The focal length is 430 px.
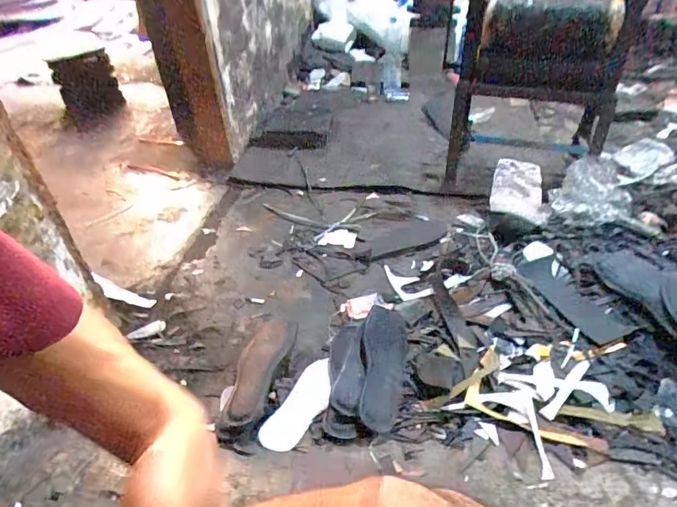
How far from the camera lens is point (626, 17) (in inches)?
40.62

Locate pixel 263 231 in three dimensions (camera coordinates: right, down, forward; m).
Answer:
(-0.206, -0.060, 1.218)

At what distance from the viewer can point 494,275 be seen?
945 millimetres

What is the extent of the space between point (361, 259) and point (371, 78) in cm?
117.5

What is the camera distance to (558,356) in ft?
2.525

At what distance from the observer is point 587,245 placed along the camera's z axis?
1015 mm

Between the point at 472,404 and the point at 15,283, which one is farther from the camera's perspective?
the point at 472,404

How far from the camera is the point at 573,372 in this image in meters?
0.737

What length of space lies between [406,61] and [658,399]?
164.1cm

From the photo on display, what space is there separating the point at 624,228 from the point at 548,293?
0.334m

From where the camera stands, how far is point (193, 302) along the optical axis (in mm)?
1005

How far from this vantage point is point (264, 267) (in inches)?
42.53

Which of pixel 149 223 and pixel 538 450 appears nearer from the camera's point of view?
pixel 538 450

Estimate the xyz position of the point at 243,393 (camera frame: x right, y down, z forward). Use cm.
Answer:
(-15.7, 23.3, 73.5)

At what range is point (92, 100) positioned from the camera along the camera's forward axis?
2097 mm

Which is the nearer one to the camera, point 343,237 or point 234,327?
point 234,327

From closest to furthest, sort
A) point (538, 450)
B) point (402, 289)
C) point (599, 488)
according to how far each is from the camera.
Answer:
point (599, 488), point (538, 450), point (402, 289)

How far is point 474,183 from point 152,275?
0.925 meters

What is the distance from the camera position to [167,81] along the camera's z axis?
1794 mm

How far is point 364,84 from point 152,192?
1.086m

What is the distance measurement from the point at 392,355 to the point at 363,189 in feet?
2.144

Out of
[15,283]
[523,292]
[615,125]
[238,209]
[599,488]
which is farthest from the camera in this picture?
[615,125]

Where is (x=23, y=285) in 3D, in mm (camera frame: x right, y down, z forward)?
(-194, 20, 282)
